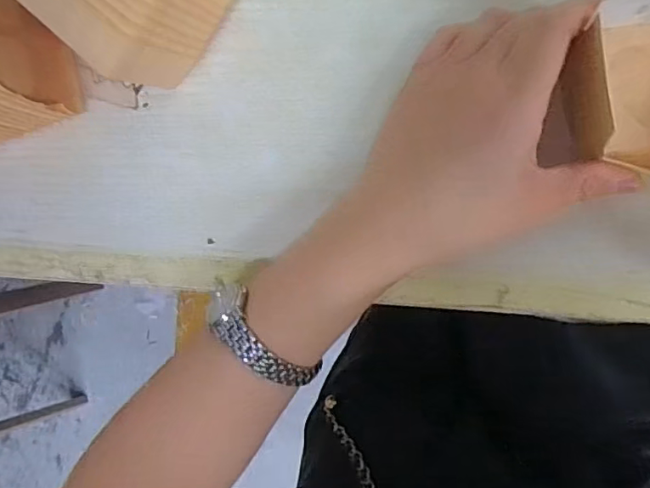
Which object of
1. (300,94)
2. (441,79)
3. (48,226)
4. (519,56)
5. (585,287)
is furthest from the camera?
(48,226)

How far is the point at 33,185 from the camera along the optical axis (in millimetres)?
318

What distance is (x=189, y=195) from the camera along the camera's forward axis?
0.989 feet

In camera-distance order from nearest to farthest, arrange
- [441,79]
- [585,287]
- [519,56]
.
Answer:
[519,56]
[441,79]
[585,287]

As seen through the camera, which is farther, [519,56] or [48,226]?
[48,226]

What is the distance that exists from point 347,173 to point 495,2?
0.114 metres

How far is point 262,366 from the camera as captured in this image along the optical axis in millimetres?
245

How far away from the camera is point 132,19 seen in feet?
0.780

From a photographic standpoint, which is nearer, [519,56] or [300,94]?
[519,56]

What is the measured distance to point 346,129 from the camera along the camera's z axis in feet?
0.930

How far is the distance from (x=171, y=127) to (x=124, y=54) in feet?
0.198

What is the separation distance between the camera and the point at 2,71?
0.943 feet

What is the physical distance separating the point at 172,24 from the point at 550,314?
0.231 meters

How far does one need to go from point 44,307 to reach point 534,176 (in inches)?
42.99

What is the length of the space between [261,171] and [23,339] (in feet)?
3.550

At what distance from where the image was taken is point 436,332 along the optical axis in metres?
0.437

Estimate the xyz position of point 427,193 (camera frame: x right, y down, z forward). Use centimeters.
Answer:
(4.3, -2.2, 22.4)

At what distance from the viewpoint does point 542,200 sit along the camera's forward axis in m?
0.232

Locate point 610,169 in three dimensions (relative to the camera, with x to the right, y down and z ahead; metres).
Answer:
(0.126, -0.033, 0.232)

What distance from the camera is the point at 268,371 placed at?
0.247 m

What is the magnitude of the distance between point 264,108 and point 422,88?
0.093m

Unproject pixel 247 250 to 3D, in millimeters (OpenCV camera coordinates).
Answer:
(-42, 3, 294)

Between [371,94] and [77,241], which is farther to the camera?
[77,241]
